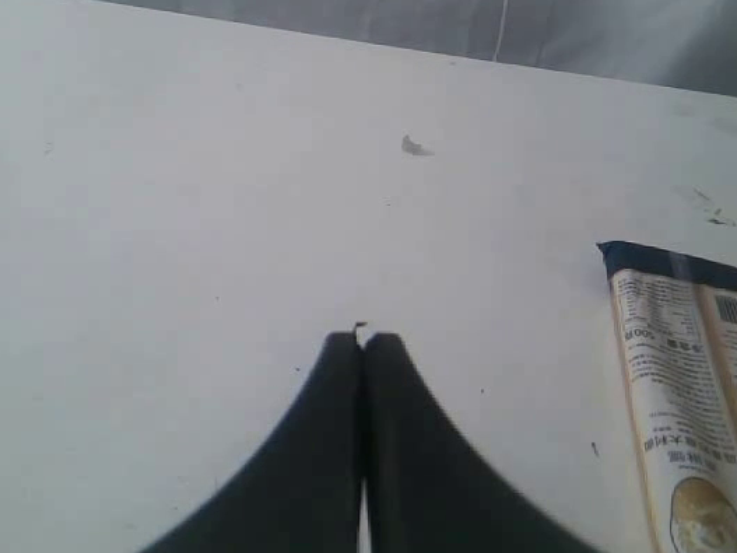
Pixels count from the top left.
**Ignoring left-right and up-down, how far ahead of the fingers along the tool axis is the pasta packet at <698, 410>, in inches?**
6.1 inches

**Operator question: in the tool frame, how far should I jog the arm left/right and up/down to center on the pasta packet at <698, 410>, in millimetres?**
151 millimetres to the right, 125 millimetres down

